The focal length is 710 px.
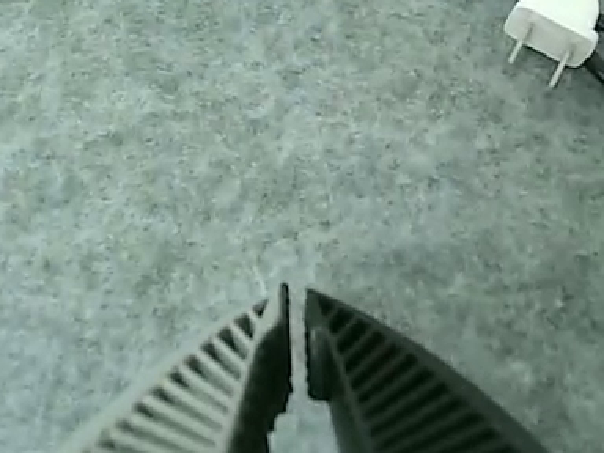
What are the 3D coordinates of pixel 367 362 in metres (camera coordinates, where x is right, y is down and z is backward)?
(0.010, 0.020, -0.107)

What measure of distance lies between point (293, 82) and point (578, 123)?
82mm

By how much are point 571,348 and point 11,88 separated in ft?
0.563

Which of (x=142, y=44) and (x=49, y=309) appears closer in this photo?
(x=49, y=309)

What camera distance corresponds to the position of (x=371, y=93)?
201 millimetres

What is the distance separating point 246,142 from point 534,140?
0.263 ft

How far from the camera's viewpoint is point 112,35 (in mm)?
217

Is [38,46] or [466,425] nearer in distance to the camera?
[466,425]

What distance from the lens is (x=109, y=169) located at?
20.2cm

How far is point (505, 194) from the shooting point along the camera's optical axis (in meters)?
0.186

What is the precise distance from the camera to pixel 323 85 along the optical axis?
0.204m

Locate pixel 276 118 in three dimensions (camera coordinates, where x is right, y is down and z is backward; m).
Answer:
(-0.007, -0.031, -0.202)

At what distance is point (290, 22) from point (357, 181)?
56 millimetres

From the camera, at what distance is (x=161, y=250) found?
0.631ft

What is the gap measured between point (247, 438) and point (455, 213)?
10.6 cm

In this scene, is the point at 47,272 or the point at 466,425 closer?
the point at 466,425

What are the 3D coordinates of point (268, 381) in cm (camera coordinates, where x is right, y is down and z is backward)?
(-0.5, 2.3, -11.0)

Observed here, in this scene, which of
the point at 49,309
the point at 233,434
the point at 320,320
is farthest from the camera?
the point at 49,309

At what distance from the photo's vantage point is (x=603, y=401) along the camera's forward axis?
0.167m

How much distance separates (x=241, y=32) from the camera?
0.212m

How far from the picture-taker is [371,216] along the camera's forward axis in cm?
18.9

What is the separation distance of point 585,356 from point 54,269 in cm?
13.7

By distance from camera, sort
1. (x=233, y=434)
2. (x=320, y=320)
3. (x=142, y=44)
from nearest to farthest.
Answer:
(x=233, y=434), (x=320, y=320), (x=142, y=44)
